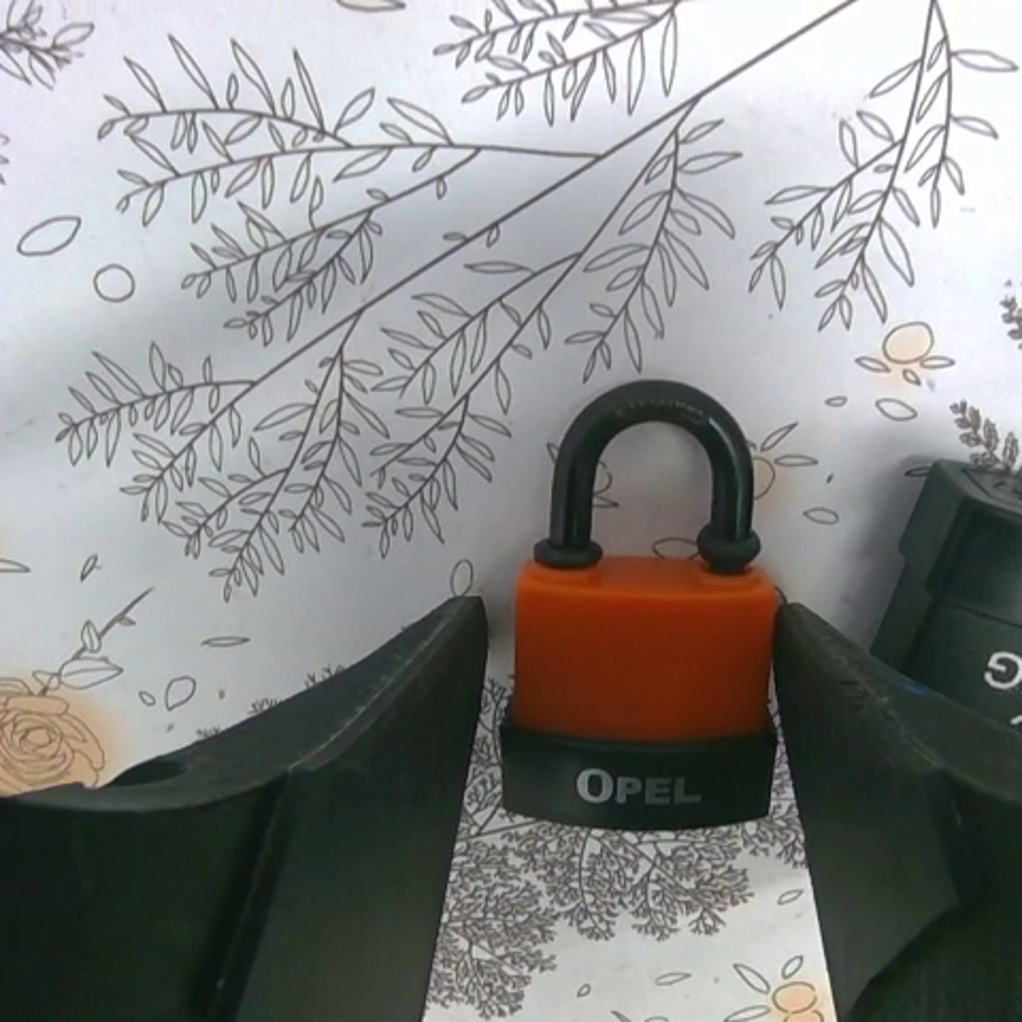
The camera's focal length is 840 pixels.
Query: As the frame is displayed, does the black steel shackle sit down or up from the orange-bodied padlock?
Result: up
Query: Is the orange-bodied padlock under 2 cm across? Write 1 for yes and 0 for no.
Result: 0
